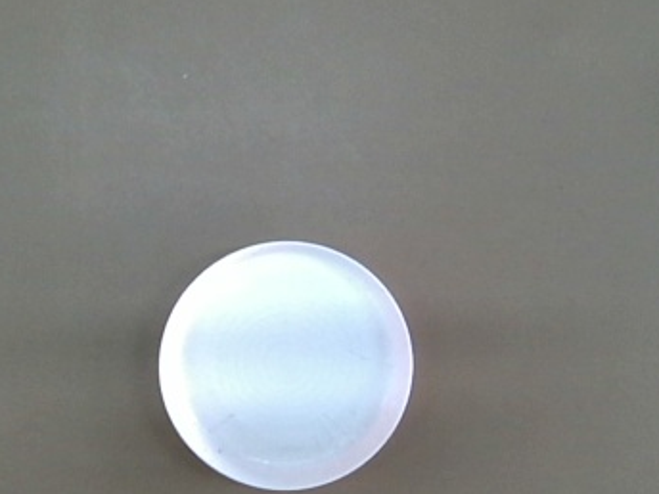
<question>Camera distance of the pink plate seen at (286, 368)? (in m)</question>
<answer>~0.54 metres</answer>
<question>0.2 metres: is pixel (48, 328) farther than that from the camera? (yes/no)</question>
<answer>yes</answer>
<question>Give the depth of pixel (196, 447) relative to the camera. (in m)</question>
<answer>~0.53 metres</answer>
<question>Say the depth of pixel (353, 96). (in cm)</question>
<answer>~55 centimetres</answer>
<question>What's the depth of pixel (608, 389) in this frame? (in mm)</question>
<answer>~576 millimetres</answer>
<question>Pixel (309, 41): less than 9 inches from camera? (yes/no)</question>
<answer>no</answer>
